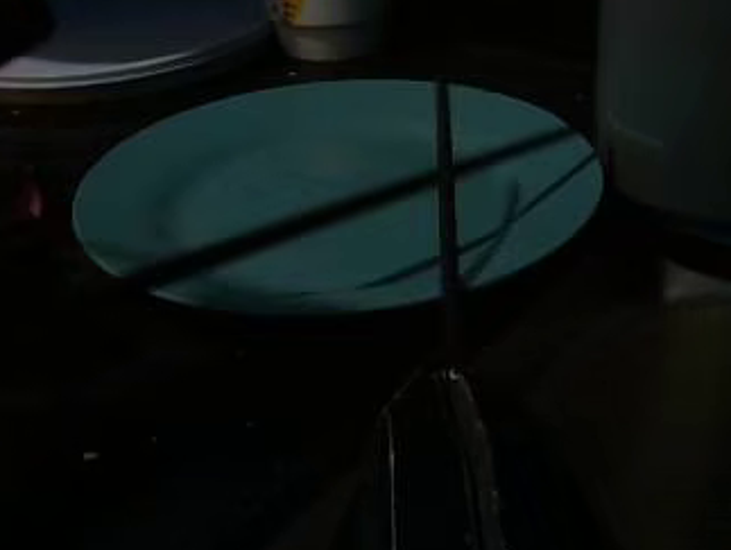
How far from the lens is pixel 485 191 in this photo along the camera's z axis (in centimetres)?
39.8

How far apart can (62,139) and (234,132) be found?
114mm

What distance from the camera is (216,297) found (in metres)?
0.330

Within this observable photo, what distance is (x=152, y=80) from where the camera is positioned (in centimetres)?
55.5

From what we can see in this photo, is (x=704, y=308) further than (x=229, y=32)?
No

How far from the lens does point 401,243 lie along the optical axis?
14.65 inches

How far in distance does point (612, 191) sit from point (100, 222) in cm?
22.3

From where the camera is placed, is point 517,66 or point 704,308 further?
point 517,66

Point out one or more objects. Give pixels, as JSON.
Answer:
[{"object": "thin black chopstick", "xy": [444, 195]}]

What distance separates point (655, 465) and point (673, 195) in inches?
4.92

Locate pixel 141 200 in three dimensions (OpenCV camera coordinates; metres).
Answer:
(-0.101, -0.034, 0.407)

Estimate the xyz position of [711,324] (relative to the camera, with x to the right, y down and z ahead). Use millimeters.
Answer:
(144, 20, 377)

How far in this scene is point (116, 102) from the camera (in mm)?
552

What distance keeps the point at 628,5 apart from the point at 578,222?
0.088 meters

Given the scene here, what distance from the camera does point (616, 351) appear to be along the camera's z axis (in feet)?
1.236

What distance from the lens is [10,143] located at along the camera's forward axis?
0.502 meters

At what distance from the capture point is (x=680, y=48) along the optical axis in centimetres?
34.7
